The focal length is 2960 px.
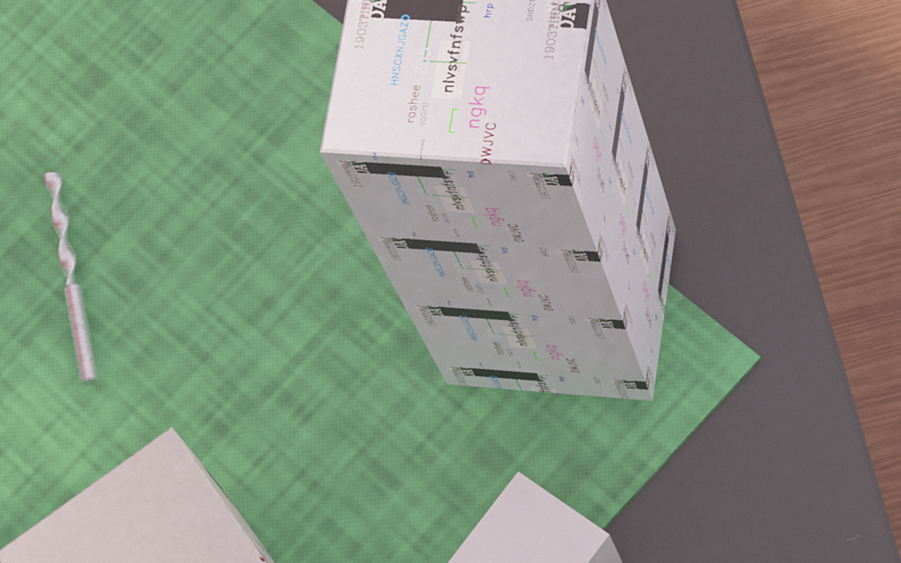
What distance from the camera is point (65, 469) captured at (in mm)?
1037

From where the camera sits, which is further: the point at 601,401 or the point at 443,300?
the point at 601,401

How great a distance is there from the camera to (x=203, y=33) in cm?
109.4

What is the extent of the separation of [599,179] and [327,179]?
0.201m

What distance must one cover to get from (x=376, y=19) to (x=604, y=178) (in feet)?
0.284

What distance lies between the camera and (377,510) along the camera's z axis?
1009 mm

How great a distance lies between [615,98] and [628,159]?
3.4cm

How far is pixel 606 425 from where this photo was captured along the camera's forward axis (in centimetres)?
100.5

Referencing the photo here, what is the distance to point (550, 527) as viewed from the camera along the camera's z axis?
3.134ft

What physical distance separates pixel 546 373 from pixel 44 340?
0.189m

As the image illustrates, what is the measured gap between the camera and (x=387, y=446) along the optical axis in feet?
3.338

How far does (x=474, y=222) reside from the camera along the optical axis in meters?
0.879

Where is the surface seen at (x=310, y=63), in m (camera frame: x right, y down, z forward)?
(-0.051, -0.080, 1.080)

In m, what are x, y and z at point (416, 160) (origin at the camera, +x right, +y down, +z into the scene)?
(-0.010, -0.034, 0.842)

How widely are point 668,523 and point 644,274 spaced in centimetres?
8.6

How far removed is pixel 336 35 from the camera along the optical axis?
1.083 metres

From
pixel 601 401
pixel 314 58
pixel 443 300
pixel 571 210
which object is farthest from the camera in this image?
pixel 314 58

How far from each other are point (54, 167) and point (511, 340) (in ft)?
0.689

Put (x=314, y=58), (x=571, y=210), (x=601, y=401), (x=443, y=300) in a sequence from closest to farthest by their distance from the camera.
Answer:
(x=571, y=210) → (x=443, y=300) → (x=601, y=401) → (x=314, y=58)

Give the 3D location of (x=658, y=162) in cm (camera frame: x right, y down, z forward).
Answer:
(7.3, -4.2, 104.1)

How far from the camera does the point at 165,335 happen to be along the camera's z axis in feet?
3.444

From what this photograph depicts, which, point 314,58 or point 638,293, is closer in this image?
point 638,293
